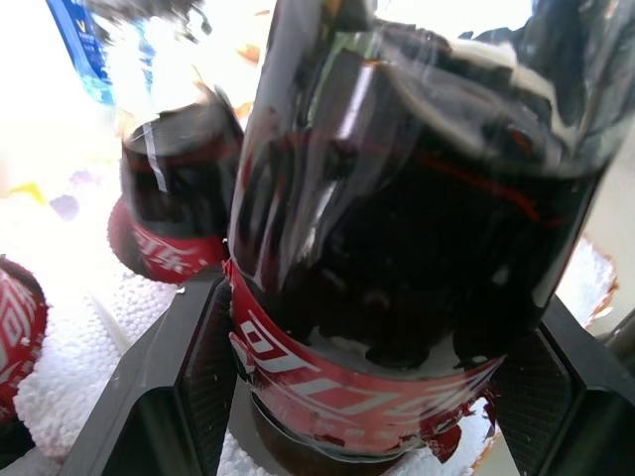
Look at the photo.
Along the camera's viewing axis, the point at column 109, row 284 is 0.139 m out.
In this image, the point at column 160, row 282 is behind the point at column 216, row 436 by roughly 0.071 m.
In the real scene, the point at column 216, row 436 and the point at column 601, row 284 are separated by 0.146 m, point to point.
